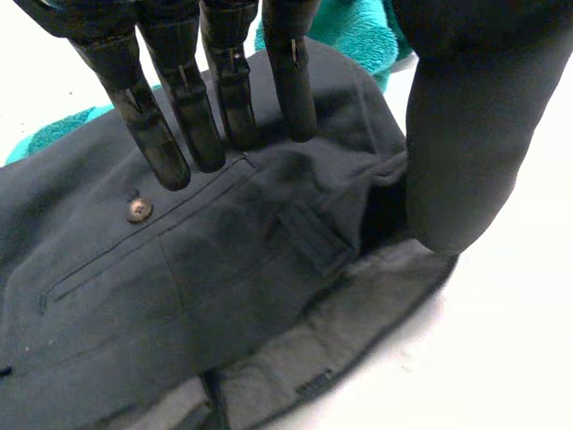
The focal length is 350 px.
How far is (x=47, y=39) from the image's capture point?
0.58 meters

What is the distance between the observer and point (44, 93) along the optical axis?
0.58 meters

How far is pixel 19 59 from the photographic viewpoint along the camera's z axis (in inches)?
21.80

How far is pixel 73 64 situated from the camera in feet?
2.02
